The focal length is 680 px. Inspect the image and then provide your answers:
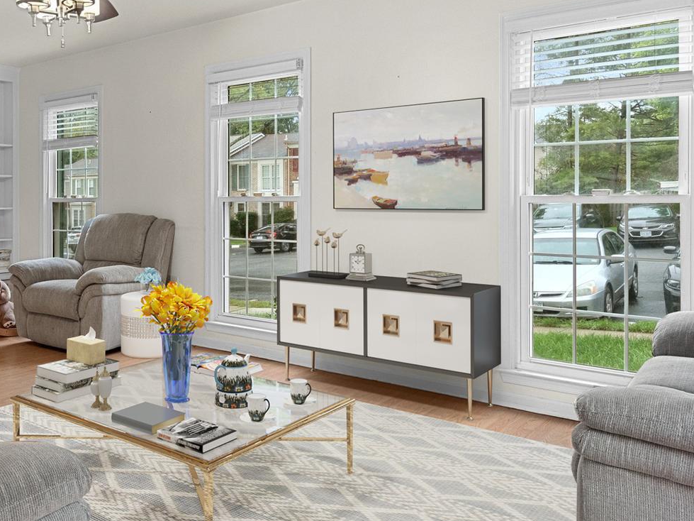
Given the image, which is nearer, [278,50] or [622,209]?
[622,209]

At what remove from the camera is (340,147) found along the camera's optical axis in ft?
15.3

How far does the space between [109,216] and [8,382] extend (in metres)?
1.91

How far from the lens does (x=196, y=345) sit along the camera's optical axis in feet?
17.5

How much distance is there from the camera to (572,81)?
13.1 feet

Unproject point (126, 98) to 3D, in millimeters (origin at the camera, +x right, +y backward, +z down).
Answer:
(-1927, -5610, -1421)

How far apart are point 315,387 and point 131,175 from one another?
2.61 metres

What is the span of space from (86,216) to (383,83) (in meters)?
3.31

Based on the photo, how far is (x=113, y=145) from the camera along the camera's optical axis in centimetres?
575

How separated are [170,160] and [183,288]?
9.59ft

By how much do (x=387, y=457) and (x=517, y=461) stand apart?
59 cm

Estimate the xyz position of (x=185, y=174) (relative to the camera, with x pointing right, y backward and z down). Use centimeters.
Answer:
(-132, -536, -70)

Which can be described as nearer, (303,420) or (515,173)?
(303,420)

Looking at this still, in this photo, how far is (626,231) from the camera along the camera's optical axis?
157 inches

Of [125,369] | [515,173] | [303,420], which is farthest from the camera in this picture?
[515,173]

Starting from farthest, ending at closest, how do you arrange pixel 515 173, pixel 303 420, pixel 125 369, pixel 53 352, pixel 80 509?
pixel 53 352 → pixel 515 173 → pixel 125 369 → pixel 303 420 → pixel 80 509

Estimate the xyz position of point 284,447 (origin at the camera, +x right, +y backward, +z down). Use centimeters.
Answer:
(-32, -337, 90)

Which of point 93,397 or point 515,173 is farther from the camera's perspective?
point 515,173

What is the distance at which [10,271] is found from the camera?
524 centimetres

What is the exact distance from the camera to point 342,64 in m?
4.61

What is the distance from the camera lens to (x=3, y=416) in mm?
3451

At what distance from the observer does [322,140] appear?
475 centimetres

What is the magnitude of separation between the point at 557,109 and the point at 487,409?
1.74m
